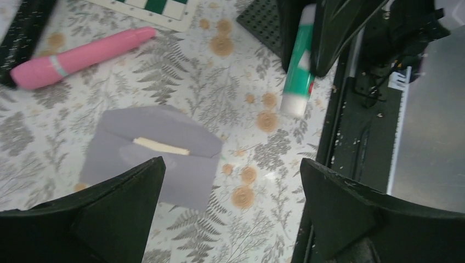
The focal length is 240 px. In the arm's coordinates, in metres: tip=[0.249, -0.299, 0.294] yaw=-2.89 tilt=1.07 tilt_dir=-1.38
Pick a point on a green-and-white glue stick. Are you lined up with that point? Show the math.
Green-and-white glue stick: pixel (299, 79)
Going straight down, the gripper lands at: (214, 174)
Offset right in the image ≈ 0.045 m
Offset up in the image ≈ 0.055 m
Image right, in the arm's axes = (cos(yaw), sin(yaw)) = (cos(-2.89), sin(-2.89)) = (-0.969, -0.249)
Image up, in the arm's axes = (-sin(yaw), cos(yaw)) = (0.249, -0.969)
Move = offset right × image right + offset up × image up = 0.045 × (-0.969, -0.249) + 0.055 × (0.249, -0.969) = (-0.030, -0.065) m
New position = tip + move = (0.249, -0.299) + (-0.030, -0.065) = (0.219, -0.364) m
Distance to move = √((-0.030)² + (-0.065)²) = 0.072 m
Lined up (within 0.02 m)? 0.072 ≥ 0.02, so no
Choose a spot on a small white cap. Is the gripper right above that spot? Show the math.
Small white cap: pixel (293, 108)
Going straight down, the gripper lands at: (214, 174)
Offset right in the image ≈ 0.043 m
Offset up in the image ≈ 0.038 m
Image right, in the arm's axes = (cos(yaw), sin(yaw)) = (cos(-2.89), sin(-2.89)) = (-0.969, -0.249)
Image up, in the arm's axes = (-sin(yaw), cos(yaw)) = (0.249, -0.969)
Move = offset right × image right + offset up × image up = 0.043 × (-0.969, -0.249) + 0.038 × (0.249, -0.969) = (-0.032, -0.048) m
New position = tip + move = (0.249, -0.299) + (-0.032, -0.048) = (0.217, -0.347) m
Distance to move = √((-0.032)² + (-0.048)²) = 0.058 m
Lined up (within 0.02 m)? 0.058 ≥ 0.02, so no
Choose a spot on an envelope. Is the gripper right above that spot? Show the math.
Envelope: pixel (159, 123)
Going straight down, the gripper lands at: (214, 174)
Offset right in the image ≈ -0.102 m
Offset up in the image ≈ 0.090 m
Image right, in the arm's axes = (cos(yaw), sin(yaw)) = (cos(-2.89), sin(-2.89)) = (-0.969, -0.249)
Image up, in the arm's axes = (-sin(yaw), cos(yaw)) = (0.249, -0.969)
Move = offset right × image right + offset up × image up = -0.102 × (-0.969, -0.249) + 0.090 × (0.249, -0.969) = (0.121, -0.062) m
New position = tip + move = (0.249, -0.299) + (0.121, -0.062) = (0.370, -0.361) m
Distance to move = √(0.121² + (-0.062)²) = 0.136 m
Lined up (within 0.02 m)? 0.136 ≥ 0.02, so no
